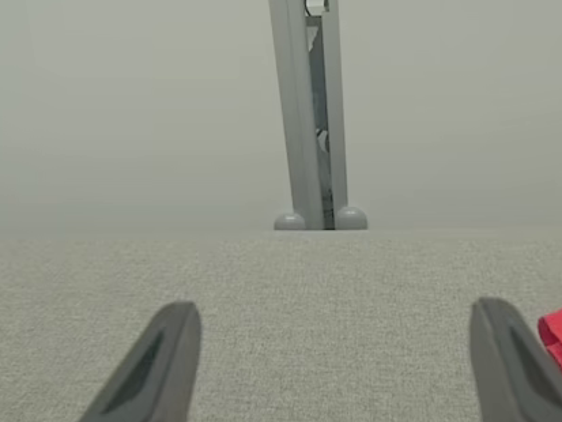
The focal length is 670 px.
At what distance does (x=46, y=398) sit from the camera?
34.5 centimetres

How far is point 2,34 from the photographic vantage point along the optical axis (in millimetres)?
781

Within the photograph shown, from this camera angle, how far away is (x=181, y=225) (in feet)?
2.792

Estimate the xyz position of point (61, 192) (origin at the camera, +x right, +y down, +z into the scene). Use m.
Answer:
(-0.273, -0.022, 0.856)

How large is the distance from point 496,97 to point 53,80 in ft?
1.630

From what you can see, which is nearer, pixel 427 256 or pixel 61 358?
pixel 61 358

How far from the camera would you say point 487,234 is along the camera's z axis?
0.473 meters

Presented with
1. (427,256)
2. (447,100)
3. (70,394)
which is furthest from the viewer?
(447,100)

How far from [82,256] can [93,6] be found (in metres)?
0.363

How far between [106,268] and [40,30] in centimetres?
41.0

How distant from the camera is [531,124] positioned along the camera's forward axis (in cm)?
73.4

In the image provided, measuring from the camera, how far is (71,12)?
759 mm

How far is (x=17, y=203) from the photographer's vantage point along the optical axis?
873 mm

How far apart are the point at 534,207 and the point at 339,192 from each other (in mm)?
230

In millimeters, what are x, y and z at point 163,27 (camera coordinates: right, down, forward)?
(-127, -198, 753)

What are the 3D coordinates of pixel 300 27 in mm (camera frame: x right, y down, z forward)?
(19, -196, 737)

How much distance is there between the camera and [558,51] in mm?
696

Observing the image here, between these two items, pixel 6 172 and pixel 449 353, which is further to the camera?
pixel 6 172

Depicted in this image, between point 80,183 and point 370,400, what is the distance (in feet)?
2.021

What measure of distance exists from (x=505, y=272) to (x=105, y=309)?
25.2 cm

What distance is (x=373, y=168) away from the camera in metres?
0.792

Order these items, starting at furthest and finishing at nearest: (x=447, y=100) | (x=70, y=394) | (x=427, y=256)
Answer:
(x=447, y=100) → (x=427, y=256) → (x=70, y=394)
